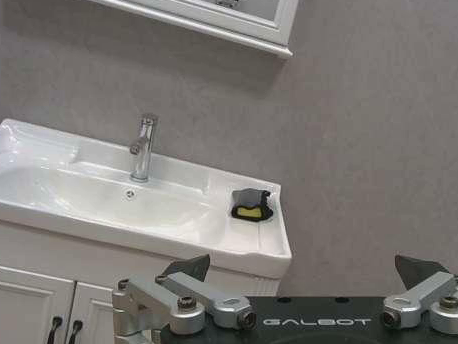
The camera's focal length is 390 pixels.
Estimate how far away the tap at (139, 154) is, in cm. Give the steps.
True span ~ 19.2 cm
Edge pixels: (135, 180), (146, 113)
Span in the image = sqrt((146 - 135)**2 + (180 - 113)**2) = 68 px
Depth = focal length * true span / span in the image = 390 * 19.2 / 68 = 110.1 cm
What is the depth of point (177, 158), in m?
1.159
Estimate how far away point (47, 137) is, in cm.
108.0
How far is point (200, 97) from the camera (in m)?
1.122
